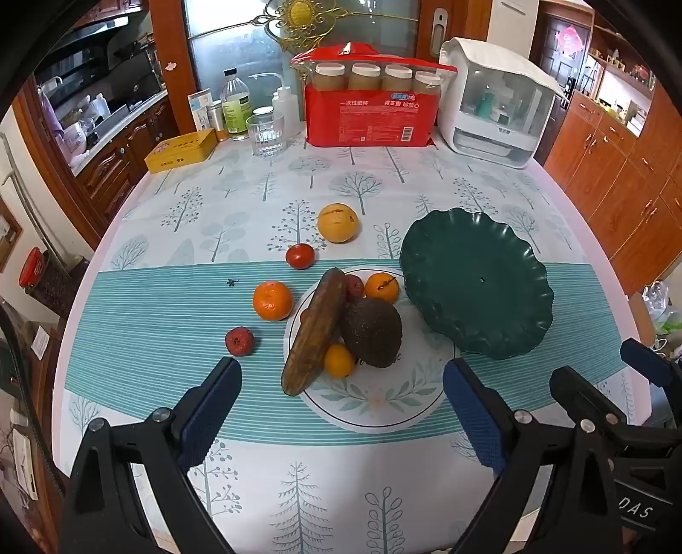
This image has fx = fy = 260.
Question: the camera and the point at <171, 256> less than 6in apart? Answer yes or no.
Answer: No

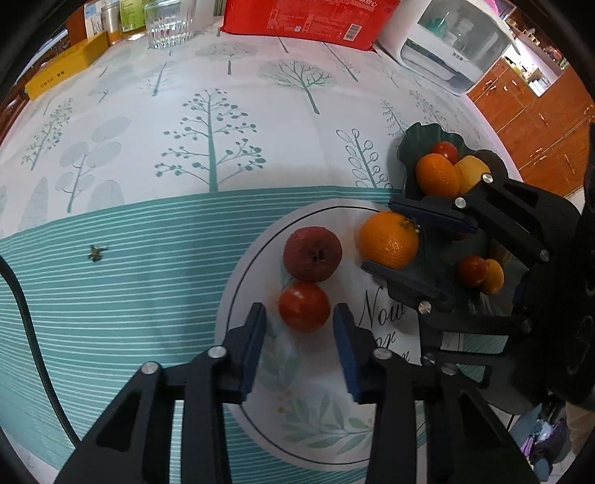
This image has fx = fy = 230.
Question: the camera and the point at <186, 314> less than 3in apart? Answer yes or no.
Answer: No

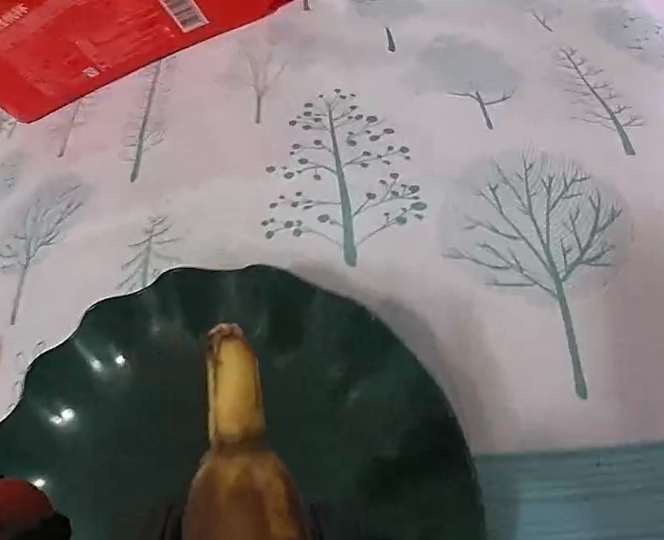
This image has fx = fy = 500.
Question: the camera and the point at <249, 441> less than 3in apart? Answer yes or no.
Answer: No

